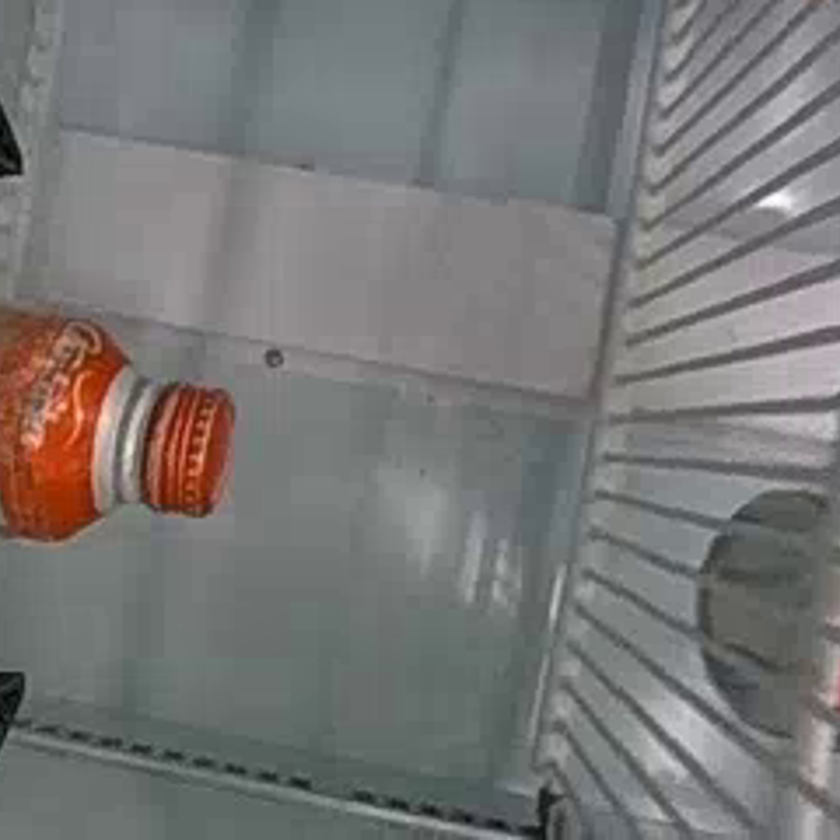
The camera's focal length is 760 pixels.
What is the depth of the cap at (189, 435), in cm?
20.5
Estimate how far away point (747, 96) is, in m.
0.332
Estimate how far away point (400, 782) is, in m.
0.341
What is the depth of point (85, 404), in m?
0.196
